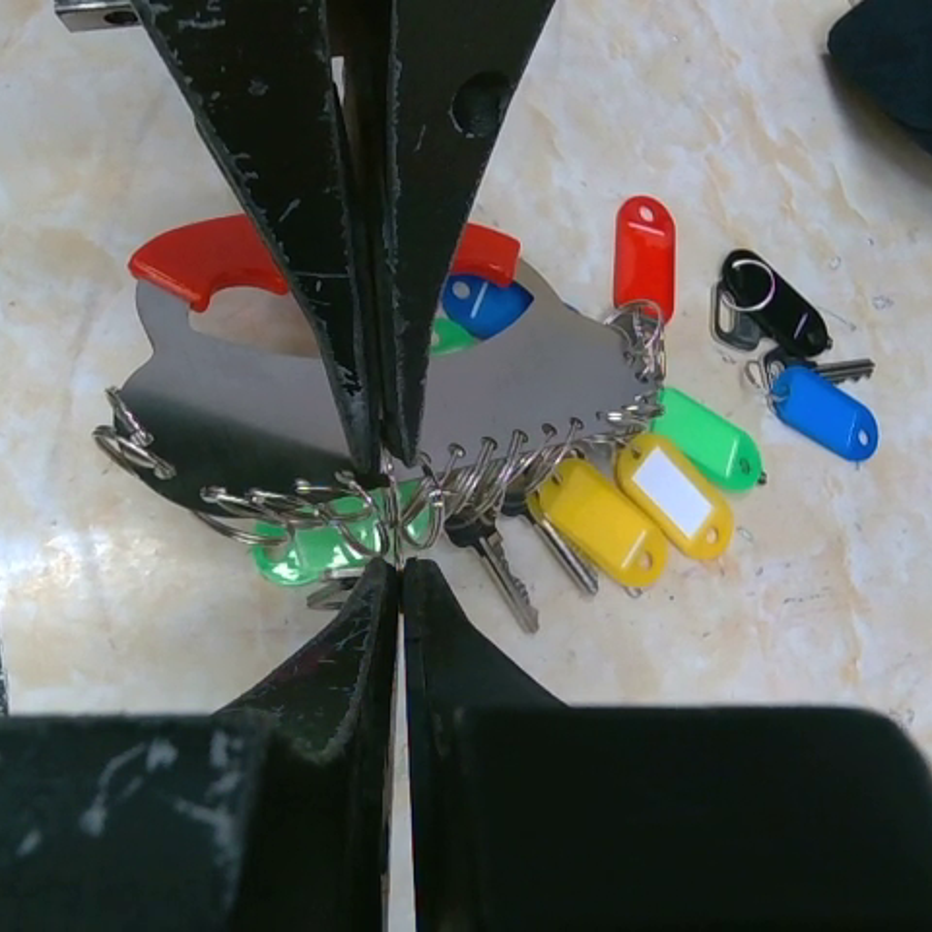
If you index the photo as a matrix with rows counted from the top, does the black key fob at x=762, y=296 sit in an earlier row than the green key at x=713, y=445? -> yes
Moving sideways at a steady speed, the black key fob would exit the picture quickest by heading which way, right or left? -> right
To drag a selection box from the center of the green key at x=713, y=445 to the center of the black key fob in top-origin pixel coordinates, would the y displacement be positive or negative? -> negative
